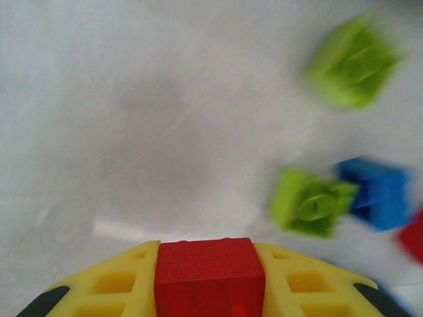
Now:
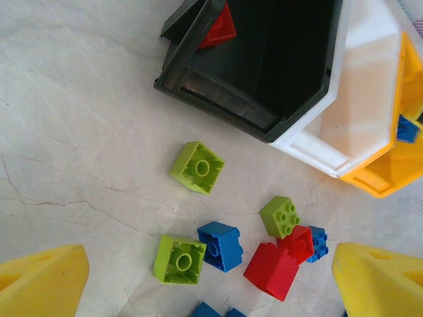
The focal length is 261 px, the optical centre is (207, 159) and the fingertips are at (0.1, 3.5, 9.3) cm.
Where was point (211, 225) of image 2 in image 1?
[362, 160]
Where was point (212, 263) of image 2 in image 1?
[358, 214]
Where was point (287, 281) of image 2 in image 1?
out of view
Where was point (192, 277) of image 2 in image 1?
[323, 229]
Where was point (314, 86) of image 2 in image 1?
out of view
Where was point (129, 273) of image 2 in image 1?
[238, 209]
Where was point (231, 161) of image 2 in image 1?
[412, 57]
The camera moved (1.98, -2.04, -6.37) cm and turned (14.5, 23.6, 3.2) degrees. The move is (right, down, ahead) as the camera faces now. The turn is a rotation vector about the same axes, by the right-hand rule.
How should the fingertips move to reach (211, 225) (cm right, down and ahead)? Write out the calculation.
Match in image 1: (362, 160)
Lens distortion: small
With the camera's turn undone = (362, 160) rotated by (-14.5, -23.6, -3.2) degrees = (243, 219)
Parallax in x = 243 − 211 = 32 px
Pixels from centre = 243 − 207 = 36 px
Depth = (focal length × move right − pixels from centre × move ahead) ÷ parallax = (261 × 1.98 − 36 × (-6.37)) ÷ 32 = (516.78 − (-229.32)) ÷ 32 = 746.1 ÷ 32 = 23.3 cm
Right of the camera = (x − centre x) × depth ÷ focal length = (211 − 207) × 23.3 ÷ 261 = 0.4 cm
Down from the camera = (y − centre y) × depth ÷ focal length = (225 − 159) × 23.3 ÷ 261 = 5.9 cm
From the fingertips = (right, down, depth) − fingertips = (0.4, 5.9, 23.3) − (0.1, 3.5, 9.3) = (0.3, 2.4, 14.0) cm
Between the fingers? no
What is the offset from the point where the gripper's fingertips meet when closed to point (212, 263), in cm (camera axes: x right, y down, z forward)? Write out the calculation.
Match in image 1: (358, 214)
Lens distortion: small
With the camera's turn undone = (358, 214) rotated by (-14.5, -23.6, -3.2) degrees = (247, 270)
Parallax in x = 247 − 212 = 35 px
Pixels from centre = 247 − 207 = 40 px
Depth = (focal length × move right − pixels from centre × move ahead) ÷ parallax = (261 × 1.98 − 40 × (-6.37)) ÷ 35 = (516.78 − (-254.8)) ÷ 35 = 771.58 ÷ 35 = 22.0 cm
Right of the camera = (x − centre x) × depth ÷ focal length = (212 − 207) × 22.0 ÷ 261 = 0.4 cm
Down from the camera = (y − centre y) × depth ÷ focal length = (263 − 159) × 22.0 ÷ 261 = 8.8 cm
From the fingertips = (right, down, depth) − fingertips = (0.4, 8.8, 22.0) − (0.1, 3.5, 9.3) = (0.3, 5.3, 12.7) cm
Between the fingers? no
